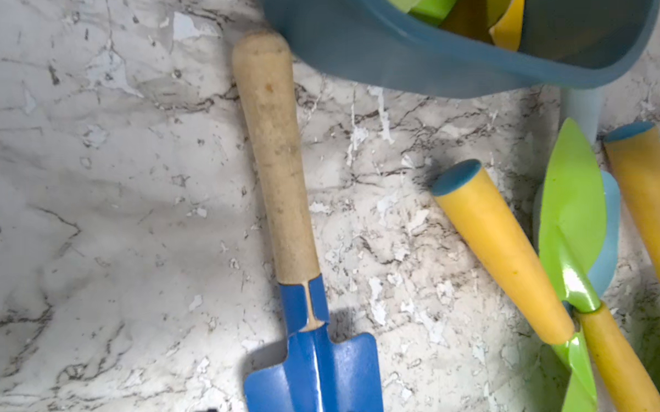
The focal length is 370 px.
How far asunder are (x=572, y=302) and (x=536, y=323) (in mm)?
55

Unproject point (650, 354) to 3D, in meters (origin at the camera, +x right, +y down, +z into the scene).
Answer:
(0.244, 0.108, 0.317)

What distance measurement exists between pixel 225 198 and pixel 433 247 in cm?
11.4

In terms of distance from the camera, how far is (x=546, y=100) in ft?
0.82

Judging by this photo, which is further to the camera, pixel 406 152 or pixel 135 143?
pixel 406 152

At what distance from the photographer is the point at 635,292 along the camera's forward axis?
0.997ft

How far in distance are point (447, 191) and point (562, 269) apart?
105mm

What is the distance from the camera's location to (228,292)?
0.15 metres

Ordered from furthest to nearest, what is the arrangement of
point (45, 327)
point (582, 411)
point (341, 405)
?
point (582, 411), point (341, 405), point (45, 327)

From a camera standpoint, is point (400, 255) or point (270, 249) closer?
point (270, 249)

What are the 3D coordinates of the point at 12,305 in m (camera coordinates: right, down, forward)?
(-0.107, 0.032, 0.110)

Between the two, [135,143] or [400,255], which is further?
[400,255]

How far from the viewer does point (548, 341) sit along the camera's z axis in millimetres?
213

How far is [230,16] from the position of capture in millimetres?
149

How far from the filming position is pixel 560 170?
222 millimetres

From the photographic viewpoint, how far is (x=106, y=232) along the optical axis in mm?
124

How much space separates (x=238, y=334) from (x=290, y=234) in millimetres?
47

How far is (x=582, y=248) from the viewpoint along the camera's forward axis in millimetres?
249

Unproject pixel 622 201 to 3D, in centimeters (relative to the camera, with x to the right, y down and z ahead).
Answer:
(20.4, -0.2, 29.4)

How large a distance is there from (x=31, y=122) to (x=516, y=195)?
24.5 centimetres

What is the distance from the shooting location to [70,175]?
119mm

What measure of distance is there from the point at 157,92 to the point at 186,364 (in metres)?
0.10

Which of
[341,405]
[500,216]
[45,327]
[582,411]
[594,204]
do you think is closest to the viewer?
[45,327]
